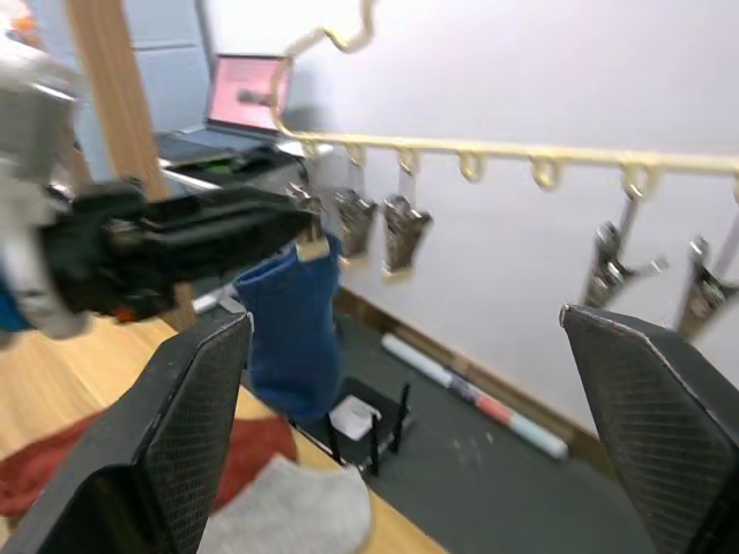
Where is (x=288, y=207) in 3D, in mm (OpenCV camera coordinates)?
(-39, -32, 218)

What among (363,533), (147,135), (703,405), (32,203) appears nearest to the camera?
(703,405)

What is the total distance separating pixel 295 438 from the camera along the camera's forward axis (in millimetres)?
387

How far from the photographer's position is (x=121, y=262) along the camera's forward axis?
0.625 feet

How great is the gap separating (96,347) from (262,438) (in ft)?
0.755

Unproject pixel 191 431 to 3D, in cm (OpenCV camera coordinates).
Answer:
(-2.8, 2.5, 7.0)

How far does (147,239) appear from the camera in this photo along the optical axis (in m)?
0.189

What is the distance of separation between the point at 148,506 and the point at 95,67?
47.6 cm

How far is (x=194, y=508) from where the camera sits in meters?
0.071

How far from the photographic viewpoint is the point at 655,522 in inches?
2.84

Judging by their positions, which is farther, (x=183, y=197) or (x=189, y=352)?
(x=183, y=197)

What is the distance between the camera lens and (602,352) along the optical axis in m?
0.090

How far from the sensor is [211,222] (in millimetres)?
199

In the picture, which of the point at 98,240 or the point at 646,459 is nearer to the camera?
the point at 646,459

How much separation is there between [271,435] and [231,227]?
24.3 cm

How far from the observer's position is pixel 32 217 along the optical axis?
0.175 m

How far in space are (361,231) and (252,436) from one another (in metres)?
0.224

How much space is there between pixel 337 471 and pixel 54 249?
266 mm

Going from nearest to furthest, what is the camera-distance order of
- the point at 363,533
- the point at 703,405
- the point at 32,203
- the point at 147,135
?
1. the point at 703,405
2. the point at 32,203
3. the point at 363,533
4. the point at 147,135

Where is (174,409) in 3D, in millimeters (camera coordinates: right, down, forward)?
(-28, 20, 66)

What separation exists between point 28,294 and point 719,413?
0.219m

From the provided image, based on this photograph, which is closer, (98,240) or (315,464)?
(98,240)

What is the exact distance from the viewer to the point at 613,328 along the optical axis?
0.086 metres
